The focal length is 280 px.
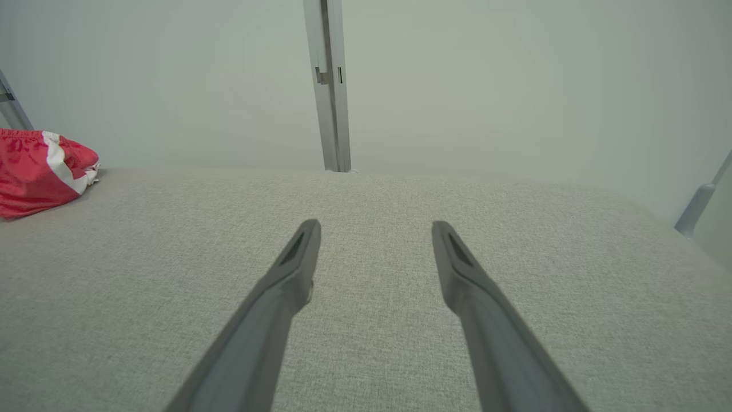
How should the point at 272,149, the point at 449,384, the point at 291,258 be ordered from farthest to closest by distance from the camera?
the point at 272,149 > the point at 449,384 > the point at 291,258

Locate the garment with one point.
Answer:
(40, 171)

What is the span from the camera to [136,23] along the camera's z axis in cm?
66.9

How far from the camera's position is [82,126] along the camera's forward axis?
837 mm

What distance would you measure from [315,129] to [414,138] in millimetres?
264

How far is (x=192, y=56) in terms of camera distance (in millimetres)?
697

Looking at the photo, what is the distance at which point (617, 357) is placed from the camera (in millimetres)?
195

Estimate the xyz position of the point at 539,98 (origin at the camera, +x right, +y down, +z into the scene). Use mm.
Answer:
(397, -242, 643)

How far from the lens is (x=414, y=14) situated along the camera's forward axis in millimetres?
597

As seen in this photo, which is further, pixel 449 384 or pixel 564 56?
pixel 564 56

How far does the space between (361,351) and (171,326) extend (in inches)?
6.10

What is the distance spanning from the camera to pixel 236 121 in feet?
2.522

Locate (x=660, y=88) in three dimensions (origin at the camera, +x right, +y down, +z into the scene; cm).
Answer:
(65.1, -25.5, 59.7)

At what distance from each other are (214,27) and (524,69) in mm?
722

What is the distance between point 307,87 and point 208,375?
0.733m

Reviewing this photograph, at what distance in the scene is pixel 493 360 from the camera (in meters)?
0.062

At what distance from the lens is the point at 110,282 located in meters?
0.266

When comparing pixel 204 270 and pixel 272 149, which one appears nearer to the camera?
pixel 204 270
